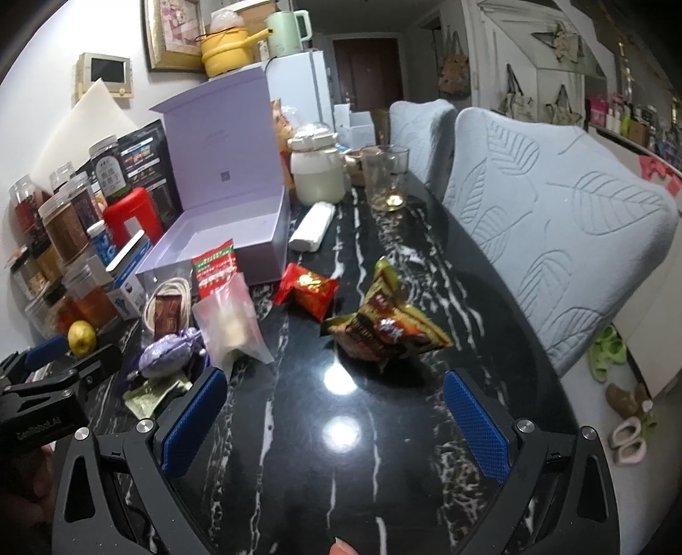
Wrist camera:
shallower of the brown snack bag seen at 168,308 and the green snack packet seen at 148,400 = green snack packet
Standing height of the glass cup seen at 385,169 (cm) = 10.9
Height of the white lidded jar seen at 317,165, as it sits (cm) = 15.3
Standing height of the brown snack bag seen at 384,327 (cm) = 8.1
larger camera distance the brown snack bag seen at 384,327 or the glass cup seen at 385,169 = glass cup
